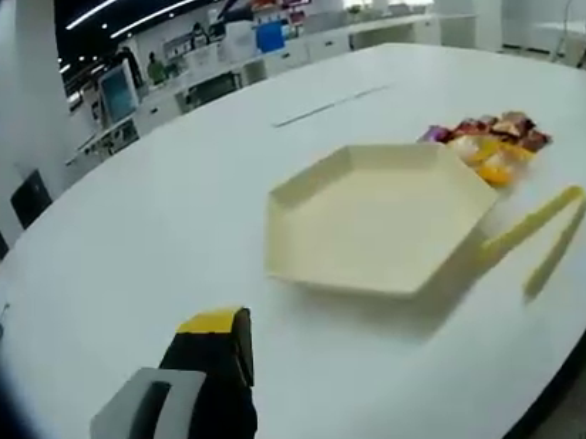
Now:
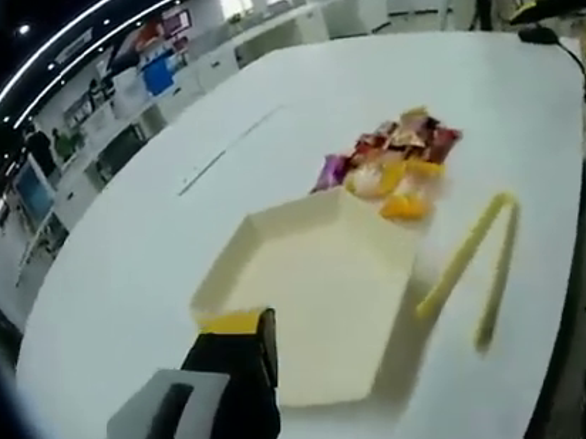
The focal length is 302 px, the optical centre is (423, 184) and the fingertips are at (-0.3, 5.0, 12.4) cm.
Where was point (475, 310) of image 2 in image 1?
[531, 266]
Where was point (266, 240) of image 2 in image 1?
[357, 170]
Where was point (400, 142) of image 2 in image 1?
[499, 129]
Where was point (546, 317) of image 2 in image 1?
out of view
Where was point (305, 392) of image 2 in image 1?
[354, 281]
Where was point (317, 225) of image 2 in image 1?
[412, 168]
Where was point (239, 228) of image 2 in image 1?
[335, 152]
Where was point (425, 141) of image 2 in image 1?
[521, 133]
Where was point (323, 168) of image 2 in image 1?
[426, 133]
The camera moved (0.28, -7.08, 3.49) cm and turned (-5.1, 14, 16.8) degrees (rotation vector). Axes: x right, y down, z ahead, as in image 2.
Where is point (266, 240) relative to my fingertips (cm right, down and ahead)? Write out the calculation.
In image 1: (357, 170)
Lens distortion: too large to triangulate
Depth by eye: about 28.9 cm
Right of the camera: about -16.9 cm
Down from the camera: about 6.0 cm
From the fingertips = (right, down, depth) - fingertips = (-16.9, 6.0, 28.9) - (-0.3, 5.0, 12.4) = (-16.6, 1.0, 16.5) cm
Between the fingers? no
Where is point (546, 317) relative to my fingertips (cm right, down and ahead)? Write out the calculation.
In image 1: out of view, so can't triangulate
Depth by eye: about 19.8 cm
Right of the camera: about 9.3 cm
Down from the camera: about 10.0 cm
From the fingertips = (right, down, depth) - fingertips = (9.3, 10.0, 19.8) - (-0.3, 5.0, 12.4) = (9.6, 5.0, 7.4) cm
Between the fingers? no
